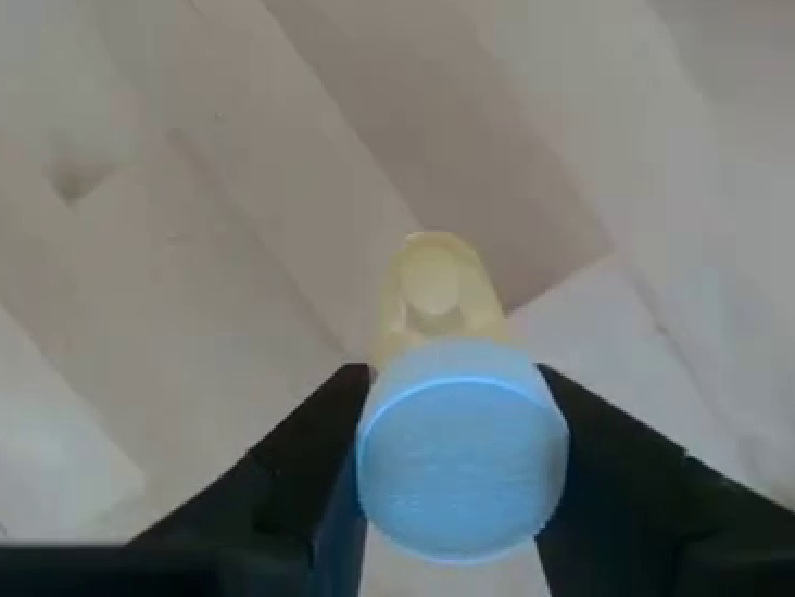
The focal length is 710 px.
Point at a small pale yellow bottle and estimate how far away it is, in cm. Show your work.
Location: (463, 426)
Endpoints: (374, 386), (560, 417)
Span in the image = √((560 - 374)² + (417 - 386)²) = 189 px
True span ≈ 2.2 cm
Depth = focal length · true span / span in the image = 710 · 2.2 / 189 = 8.3 cm
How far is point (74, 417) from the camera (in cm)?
26.0
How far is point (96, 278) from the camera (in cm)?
24.4
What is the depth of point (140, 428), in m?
0.259
